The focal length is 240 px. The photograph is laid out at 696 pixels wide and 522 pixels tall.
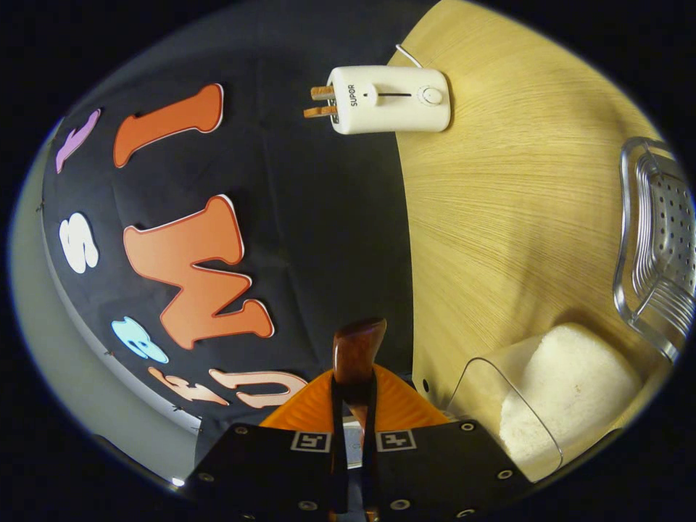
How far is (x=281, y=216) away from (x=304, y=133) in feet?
0.72

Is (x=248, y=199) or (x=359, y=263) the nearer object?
(x=248, y=199)

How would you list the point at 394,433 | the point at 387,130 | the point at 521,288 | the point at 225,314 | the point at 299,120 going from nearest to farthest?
the point at 394,433 < the point at 521,288 < the point at 387,130 < the point at 299,120 < the point at 225,314

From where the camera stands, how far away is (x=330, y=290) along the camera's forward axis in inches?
22.31

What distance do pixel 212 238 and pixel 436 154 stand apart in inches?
19.98

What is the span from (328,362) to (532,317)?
0.59m

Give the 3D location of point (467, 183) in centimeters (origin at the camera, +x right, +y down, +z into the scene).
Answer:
(18.3, -13.6, 30.6)

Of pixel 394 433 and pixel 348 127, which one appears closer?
pixel 394 433

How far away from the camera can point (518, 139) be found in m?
0.17

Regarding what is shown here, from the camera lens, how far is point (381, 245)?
559mm

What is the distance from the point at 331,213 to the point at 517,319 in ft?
1.41

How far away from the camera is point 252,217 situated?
1.544ft

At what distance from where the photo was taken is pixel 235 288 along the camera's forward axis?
0.51 metres

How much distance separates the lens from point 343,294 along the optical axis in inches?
22.81

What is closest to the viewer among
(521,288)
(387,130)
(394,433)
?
(394,433)

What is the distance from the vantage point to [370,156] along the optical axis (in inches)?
19.03

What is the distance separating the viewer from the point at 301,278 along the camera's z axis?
539 millimetres

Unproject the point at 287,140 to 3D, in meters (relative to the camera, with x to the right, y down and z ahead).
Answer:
(-0.133, -0.301, 0.435)

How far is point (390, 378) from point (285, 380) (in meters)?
0.69

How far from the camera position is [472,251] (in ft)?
1.12

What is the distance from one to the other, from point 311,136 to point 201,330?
0.63 m

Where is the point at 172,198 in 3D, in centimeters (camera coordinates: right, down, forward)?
(-41.1, -17.0, 41.0)

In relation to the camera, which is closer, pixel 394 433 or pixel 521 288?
pixel 394 433
